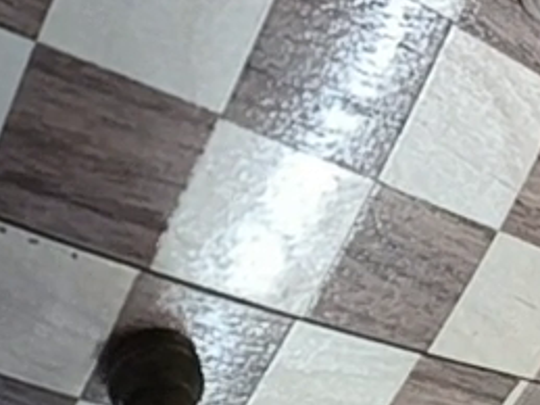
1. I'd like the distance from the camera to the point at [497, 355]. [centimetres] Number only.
14.9
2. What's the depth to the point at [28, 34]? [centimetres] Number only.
9.7
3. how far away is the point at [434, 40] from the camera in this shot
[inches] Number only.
4.6
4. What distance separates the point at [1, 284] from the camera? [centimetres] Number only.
11.1
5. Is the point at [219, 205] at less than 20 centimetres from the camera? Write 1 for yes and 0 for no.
1
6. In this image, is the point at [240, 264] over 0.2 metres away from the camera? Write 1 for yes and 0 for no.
0
